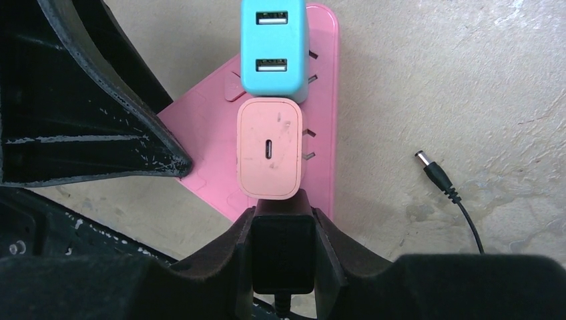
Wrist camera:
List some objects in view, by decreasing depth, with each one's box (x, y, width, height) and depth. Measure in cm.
- pink USB charger: [237, 97, 69, 103], 12.0 cm
- blue USB charger: [241, 0, 68, 103], 11.1 cm

